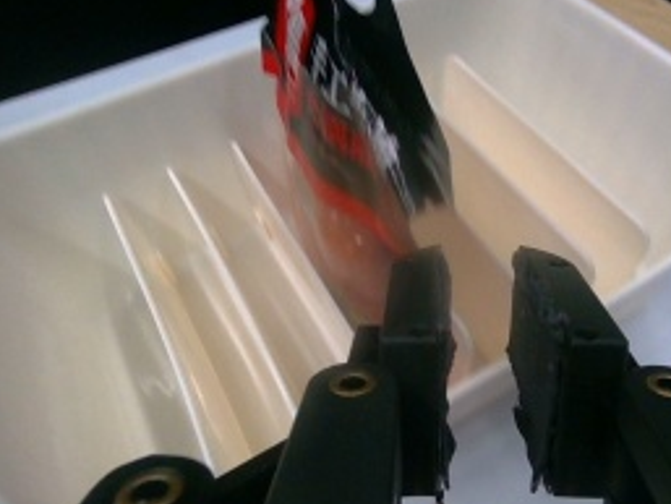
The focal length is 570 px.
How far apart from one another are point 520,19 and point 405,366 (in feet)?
0.72

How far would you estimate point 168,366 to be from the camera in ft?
0.80

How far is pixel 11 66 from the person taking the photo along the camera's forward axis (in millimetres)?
617

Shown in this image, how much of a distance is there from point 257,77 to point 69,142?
70 mm

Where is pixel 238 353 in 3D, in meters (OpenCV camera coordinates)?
(-0.039, 0.043, 0.244)

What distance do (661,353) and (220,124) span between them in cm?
20.1

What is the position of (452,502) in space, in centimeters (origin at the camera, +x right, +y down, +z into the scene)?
(4.2, 9.0, 19.6)

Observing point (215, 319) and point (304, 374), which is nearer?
point (304, 374)

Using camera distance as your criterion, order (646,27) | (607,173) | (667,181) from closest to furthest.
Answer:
(667,181), (607,173), (646,27)

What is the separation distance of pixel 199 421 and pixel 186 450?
14 millimetres

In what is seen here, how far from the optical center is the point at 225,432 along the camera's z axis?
223 millimetres

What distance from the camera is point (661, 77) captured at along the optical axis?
7.53 inches

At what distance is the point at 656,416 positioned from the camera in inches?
2.39

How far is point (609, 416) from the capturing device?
71mm

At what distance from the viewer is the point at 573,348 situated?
7.1cm

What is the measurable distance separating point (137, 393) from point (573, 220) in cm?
18.7

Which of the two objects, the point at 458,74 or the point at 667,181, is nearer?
the point at 667,181

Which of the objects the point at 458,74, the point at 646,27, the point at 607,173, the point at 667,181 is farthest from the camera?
the point at 646,27

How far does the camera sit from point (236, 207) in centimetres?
26.2

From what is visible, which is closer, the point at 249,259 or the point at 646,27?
the point at 249,259

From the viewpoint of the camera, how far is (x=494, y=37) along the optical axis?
0.26 m

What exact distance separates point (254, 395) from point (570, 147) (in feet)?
0.57

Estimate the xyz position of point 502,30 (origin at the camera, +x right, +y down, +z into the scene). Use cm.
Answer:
(7.6, -10.1, 25.2)
